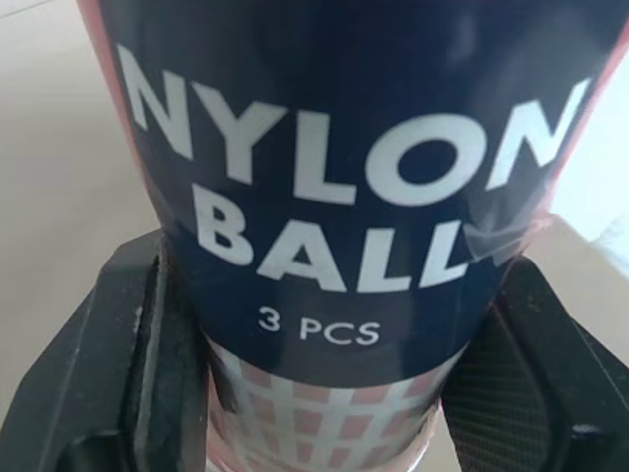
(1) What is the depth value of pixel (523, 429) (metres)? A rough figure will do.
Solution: 0.07 metres from the camera.
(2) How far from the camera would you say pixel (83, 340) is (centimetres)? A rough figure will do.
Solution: Somewhere near 6 centimetres.
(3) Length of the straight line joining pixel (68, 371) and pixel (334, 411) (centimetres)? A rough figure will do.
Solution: Roughly 3 centimetres.
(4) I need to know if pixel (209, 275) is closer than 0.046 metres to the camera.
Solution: No
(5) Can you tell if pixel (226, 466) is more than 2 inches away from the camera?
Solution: Yes
